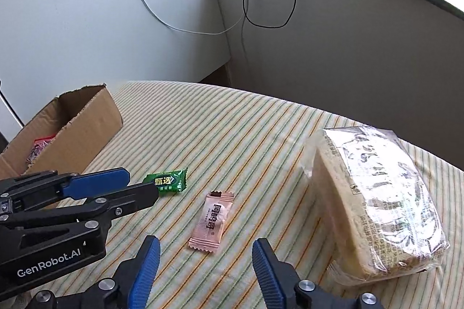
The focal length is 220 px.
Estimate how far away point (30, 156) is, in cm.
26.0
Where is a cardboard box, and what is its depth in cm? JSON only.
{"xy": [85, 117], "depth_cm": 22.2}
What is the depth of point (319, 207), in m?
0.148
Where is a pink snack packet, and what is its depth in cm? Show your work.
Location: (207, 234)
Edge pixels: (200, 216), (225, 224)
Size in the image = sqrt((225 - 200)**2 + (224 - 216)**2) = 26 px
True size ~ 2.0 cm
Distance from the camera = focal length * true size / size in the image = 220 * 2.0 / 26 = 16.9 cm
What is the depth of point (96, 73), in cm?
37.2
